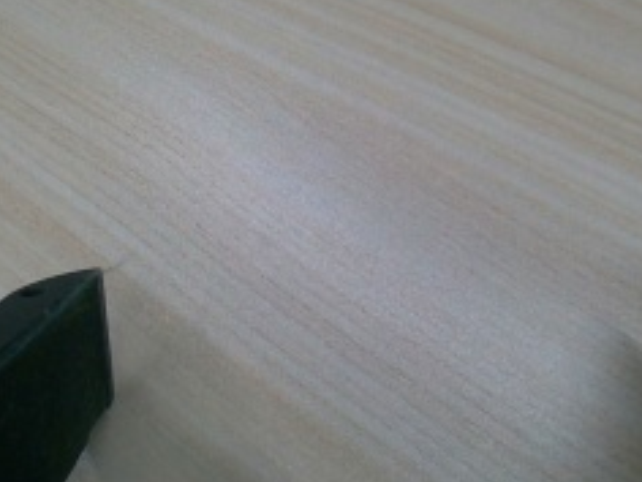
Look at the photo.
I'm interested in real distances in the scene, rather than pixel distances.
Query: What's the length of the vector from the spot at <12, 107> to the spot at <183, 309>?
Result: Estimated: 0.063 m.
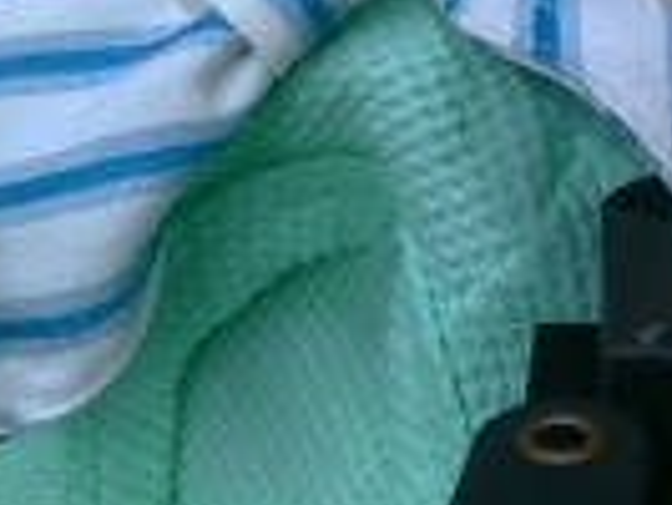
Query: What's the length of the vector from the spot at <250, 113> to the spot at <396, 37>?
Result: Estimated: 0.014 m.
